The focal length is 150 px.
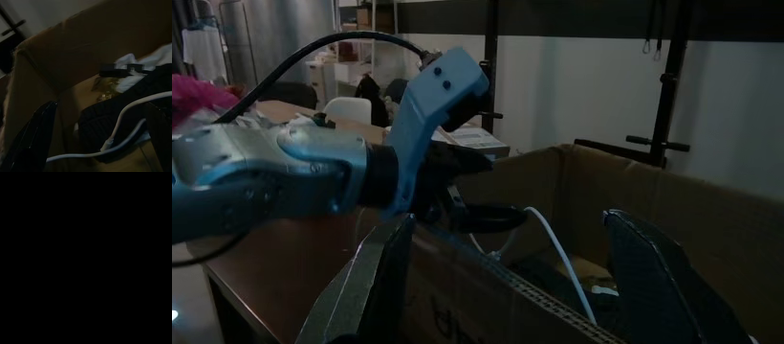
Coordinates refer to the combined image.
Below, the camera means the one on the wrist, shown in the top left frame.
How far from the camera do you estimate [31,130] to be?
0.073 meters

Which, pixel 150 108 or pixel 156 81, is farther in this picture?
pixel 156 81

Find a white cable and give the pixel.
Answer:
[130,107]

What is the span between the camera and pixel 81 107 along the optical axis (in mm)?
307

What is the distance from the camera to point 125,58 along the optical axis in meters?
0.318

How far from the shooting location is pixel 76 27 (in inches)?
10.92

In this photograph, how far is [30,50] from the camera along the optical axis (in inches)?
10.83

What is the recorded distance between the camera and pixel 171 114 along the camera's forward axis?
0.275 ft

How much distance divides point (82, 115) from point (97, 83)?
0.408 feet

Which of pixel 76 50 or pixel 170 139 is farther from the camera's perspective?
pixel 76 50

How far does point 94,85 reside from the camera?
33.5 centimetres

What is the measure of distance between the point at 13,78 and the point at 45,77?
0.374 ft

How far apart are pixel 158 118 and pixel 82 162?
15.9cm

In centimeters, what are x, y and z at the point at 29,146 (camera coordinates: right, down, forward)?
(-2.6, 2.8, 6.6)

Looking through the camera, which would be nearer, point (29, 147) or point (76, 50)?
point (29, 147)

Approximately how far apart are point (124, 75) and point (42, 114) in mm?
229

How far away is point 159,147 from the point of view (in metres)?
0.085

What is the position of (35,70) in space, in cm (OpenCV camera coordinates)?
(-10.3, -3.1, 29.5)
